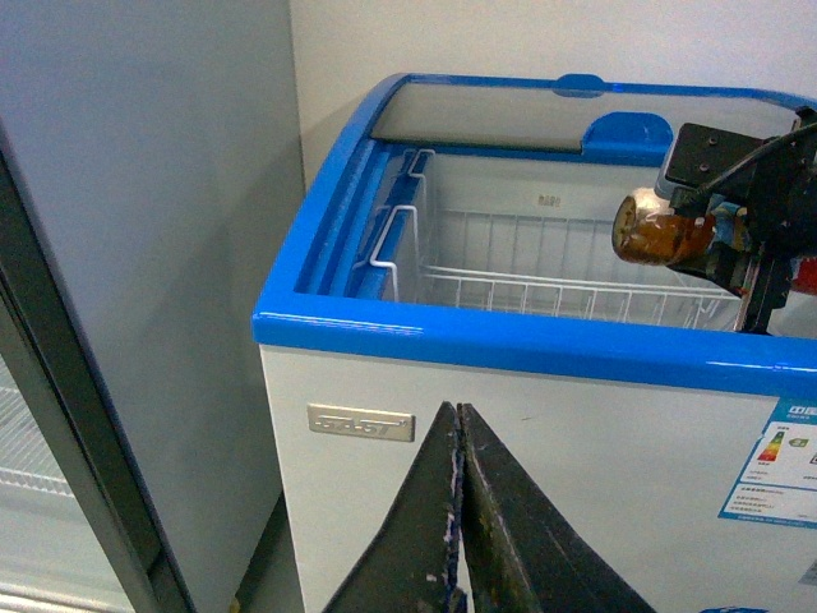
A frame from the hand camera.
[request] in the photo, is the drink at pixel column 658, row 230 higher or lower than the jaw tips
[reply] higher
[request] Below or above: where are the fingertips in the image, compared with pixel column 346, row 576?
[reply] above
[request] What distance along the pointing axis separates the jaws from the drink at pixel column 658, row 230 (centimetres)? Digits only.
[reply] 23.7
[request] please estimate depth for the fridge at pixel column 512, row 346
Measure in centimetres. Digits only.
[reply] 28.3
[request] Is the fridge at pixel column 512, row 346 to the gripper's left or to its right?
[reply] right
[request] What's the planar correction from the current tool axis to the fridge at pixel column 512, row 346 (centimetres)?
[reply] 4.9 to the right; 8.8 down
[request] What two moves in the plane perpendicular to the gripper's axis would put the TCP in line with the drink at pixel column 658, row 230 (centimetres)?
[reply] 15.5 to the right; 4.9 down
